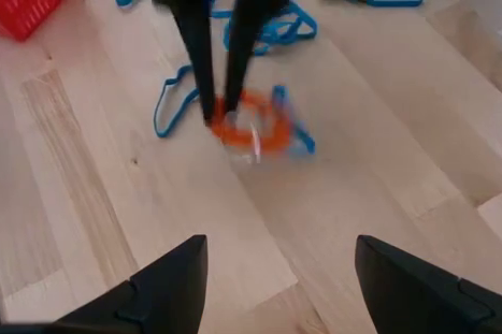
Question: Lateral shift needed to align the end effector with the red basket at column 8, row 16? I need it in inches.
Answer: Left 8.8 in.

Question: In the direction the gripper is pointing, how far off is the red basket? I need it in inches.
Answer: ~9.4 in.

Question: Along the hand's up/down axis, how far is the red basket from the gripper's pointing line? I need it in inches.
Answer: Up 3.7 in.

